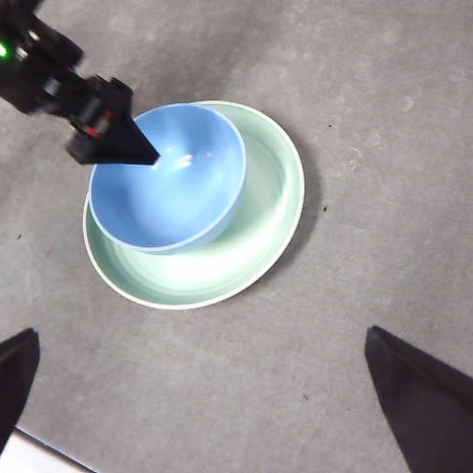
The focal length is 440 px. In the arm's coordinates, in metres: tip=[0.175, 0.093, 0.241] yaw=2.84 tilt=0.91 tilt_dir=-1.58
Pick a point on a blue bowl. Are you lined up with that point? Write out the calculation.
Blue bowl: pixel (168, 207)
Where the gripper would land if lowered straight down: (311, 420)
Offset right in the image ~ -0.107 m
Offset up in the image ~ 0.181 m
Image right, in the arm's axes = (cos(yaw), sin(yaw)) = (cos(2.84), sin(2.84)) = (-0.955, 0.297)
Image up, in the arm's axes = (-sin(yaw), cos(yaw)) = (-0.297, -0.955)
Move = offset right * image right + offset up * image up = -0.107 * (-0.955, 0.297) + 0.181 * (-0.297, -0.955) = (0.048, -0.205) m
Goal = tip + move = (0.175, 0.093) + (0.048, -0.205) = (0.223, -0.112) m
Length of the move = sqrt(0.048**2 + (-0.205)**2) = 0.211 m
Lined up (within 0.02 m)? 0.211 >= 0.02, so no
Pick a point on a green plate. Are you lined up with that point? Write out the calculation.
Green plate: pixel (197, 278)
Where the gripper would land if lowered straight down: (311, 420)
Offset right in the image ~ -0.080 m
Offset up in the image ~ 0.110 m
Image right, in the arm's axes = (cos(yaw), sin(yaw)) = (cos(2.84), sin(2.84)) = (-0.955, 0.297)
Image up, in the arm's axes = (-sin(yaw), cos(yaw)) = (-0.297, -0.955)
Move = offset right * image right + offset up * image up = -0.080 * (-0.955, 0.297) + 0.110 * (-0.297, -0.955) = (0.044, -0.129) m
Goal = tip + move = (0.175, 0.093) + (0.044, -0.129) = (0.219, -0.036) m
Length of the move = sqrt(0.044**2 + (-0.129)**2) = 0.136 m
Lined up (within 0.02 m)? 0.136 >= 0.02, so no
